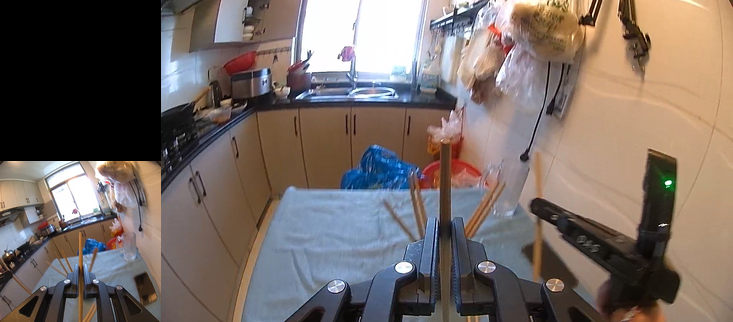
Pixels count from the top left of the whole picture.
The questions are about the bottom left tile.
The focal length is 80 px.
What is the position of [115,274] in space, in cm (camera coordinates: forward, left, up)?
(32.8, -17.6, -16.5)

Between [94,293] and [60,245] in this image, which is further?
[60,245]

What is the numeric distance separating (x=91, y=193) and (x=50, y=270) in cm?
189.8

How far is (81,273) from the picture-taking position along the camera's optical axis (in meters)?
0.11

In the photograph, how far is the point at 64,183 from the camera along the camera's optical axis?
1.64 metres

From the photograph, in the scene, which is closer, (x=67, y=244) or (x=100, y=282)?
(x=100, y=282)

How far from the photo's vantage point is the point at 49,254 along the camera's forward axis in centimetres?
145.9

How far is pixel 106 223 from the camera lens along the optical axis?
1.30 meters

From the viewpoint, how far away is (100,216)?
1642mm

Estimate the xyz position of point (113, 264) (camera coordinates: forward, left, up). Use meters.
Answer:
(0.392, -0.192, -0.131)

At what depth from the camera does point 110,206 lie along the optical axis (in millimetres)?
1330

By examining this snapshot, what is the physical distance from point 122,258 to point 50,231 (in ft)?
5.15

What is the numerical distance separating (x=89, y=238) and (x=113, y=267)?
1125 mm

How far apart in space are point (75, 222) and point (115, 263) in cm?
171.4

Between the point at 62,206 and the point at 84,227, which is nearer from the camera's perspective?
the point at 84,227

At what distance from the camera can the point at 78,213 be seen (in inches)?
74.43

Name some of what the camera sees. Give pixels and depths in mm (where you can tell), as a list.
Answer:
- dark phone (145, 288)
- table (111, 267): 380 mm
- clear glass (129, 247)

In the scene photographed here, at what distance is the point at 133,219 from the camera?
0.59m
